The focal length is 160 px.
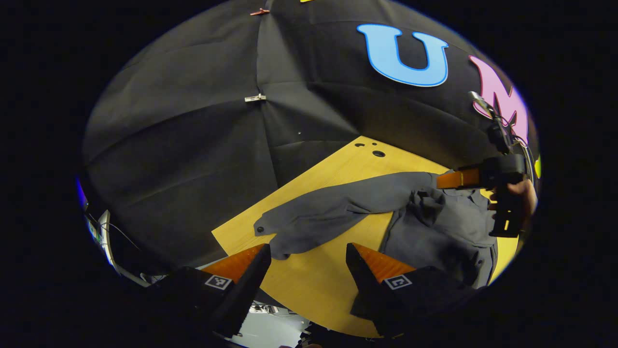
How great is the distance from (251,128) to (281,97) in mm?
208

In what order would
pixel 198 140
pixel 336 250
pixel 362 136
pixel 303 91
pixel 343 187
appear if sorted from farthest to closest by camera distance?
pixel 362 136 → pixel 303 91 → pixel 198 140 → pixel 343 187 → pixel 336 250

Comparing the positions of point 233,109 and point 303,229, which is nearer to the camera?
point 303,229

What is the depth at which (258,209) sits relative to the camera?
1.148 ft

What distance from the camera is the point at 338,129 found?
0.708 m

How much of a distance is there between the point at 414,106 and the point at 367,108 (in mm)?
207

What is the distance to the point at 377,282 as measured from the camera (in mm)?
70

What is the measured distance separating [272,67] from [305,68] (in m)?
0.149

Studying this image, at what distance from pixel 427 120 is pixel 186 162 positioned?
99.3 cm

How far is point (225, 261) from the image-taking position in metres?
0.099

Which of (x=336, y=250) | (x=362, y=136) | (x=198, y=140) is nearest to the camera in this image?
(x=336, y=250)

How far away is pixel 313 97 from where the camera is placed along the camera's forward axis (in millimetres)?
634

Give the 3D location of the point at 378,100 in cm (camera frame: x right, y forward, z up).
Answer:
(27.4, 49.1, 34.1)

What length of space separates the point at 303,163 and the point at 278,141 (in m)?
0.184

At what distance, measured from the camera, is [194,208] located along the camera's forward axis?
62.0 centimetres

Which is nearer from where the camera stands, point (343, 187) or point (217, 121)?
point (343, 187)

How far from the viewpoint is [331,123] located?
0.693 m

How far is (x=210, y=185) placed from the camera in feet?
2.085

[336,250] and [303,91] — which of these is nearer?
[336,250]

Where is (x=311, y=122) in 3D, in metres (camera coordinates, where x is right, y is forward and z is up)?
(0.014, 0.693, 0.297)

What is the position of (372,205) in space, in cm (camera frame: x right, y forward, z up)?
(15.1, 33.5, -7.5)

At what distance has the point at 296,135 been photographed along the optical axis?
722mm

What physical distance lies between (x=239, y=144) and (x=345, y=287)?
0.690 m
